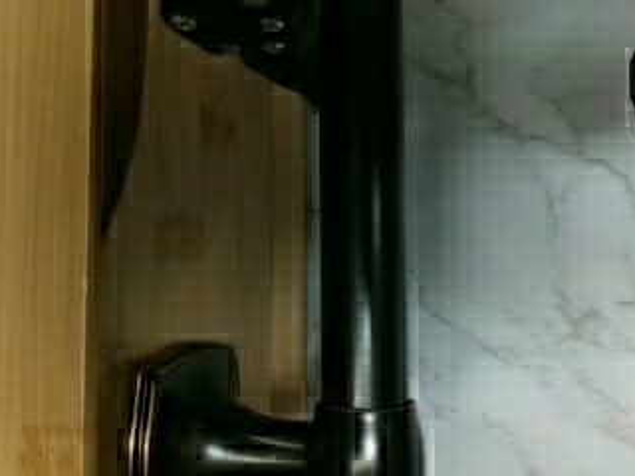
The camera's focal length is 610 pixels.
**I'd like to know how much farther pixel <427, 133> is than pixel <189, 441> from where the camera is.**
89 millimeters

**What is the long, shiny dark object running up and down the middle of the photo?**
It looks like a dark metal bar handle.

**Which object has the greater depth, pixel <185, 237> or pixel <18, 199>?**
Pixel <185, 237>

**Does pixel <550, 320> or pixel <139, 223> sit farther from the camera?**
Pixel <550, 320>

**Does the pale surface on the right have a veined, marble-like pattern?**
Yes, it has grey veins.

**Please compute the straight-line distance between pixel <139, 223> and the handle at <364, 248>.**
53 millimeters

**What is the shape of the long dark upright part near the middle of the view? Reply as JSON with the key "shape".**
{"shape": "cylinder"}

